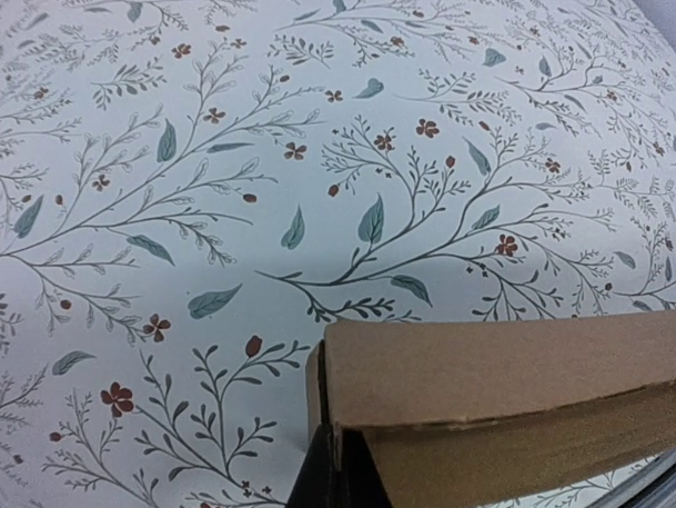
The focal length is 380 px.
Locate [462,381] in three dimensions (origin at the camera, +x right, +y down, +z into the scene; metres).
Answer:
(0.028, 0.029, 0.079)

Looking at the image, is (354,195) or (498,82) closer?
(354,195)

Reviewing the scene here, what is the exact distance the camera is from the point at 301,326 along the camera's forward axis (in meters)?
0.196

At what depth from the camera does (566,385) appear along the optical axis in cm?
7.8

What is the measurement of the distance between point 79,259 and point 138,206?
0.049 meters

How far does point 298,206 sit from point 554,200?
182 mm

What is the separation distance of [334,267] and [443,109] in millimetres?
145

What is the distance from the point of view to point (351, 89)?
25.1 centimetres

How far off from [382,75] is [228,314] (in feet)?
0.658

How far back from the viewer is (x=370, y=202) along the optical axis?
0.223 m

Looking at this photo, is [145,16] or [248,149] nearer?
[248,149]

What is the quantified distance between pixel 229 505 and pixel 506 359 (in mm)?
159

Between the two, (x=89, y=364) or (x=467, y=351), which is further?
(x=89, y=364)

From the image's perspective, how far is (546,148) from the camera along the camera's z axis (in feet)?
0.845

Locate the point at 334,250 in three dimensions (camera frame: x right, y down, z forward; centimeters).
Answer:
(-0.2, -0.2, 21.1)

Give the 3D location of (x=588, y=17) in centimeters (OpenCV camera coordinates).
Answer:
(33.3, -31.1, 35.6)

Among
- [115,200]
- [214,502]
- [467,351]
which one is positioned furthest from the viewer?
[115,200]

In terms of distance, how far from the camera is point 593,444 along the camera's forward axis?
101 millimetres

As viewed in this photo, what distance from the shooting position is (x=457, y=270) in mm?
215

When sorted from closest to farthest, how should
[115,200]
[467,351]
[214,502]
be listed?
[467,351]
[214,502]
[115,200]

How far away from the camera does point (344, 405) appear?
0.069 meters

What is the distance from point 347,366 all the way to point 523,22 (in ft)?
1.332

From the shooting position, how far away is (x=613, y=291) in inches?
8.83
